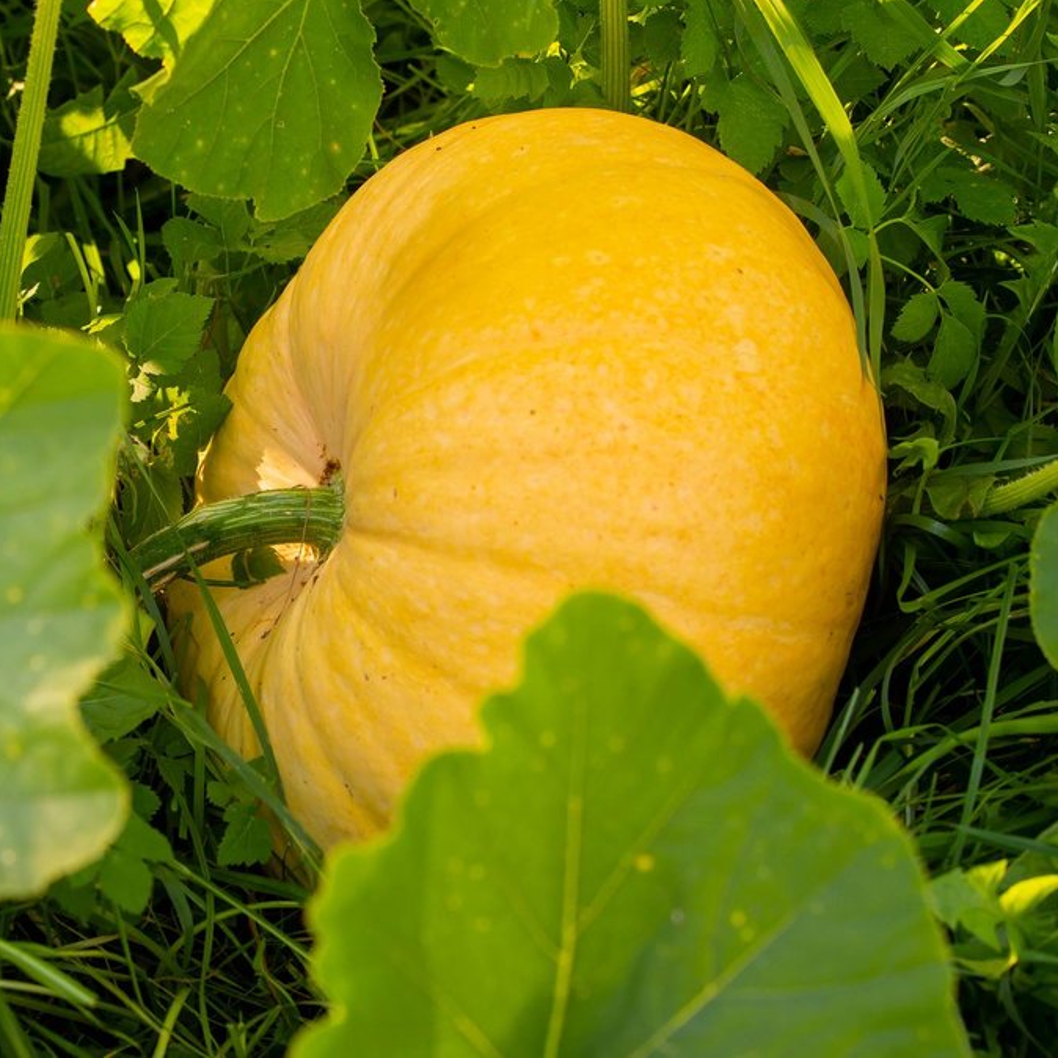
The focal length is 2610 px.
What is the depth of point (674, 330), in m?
1.001
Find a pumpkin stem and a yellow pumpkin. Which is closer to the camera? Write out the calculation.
Pumpkin stem: at (242, 531), depth ≈ 112.7 cm
Yellow pumpkin: at (539, 445), depth ≈ 99.9 cm
Comparison: 99.9 < 112.7
Answer: yellow pumpkin
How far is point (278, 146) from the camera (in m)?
1.129
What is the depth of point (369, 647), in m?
1.050
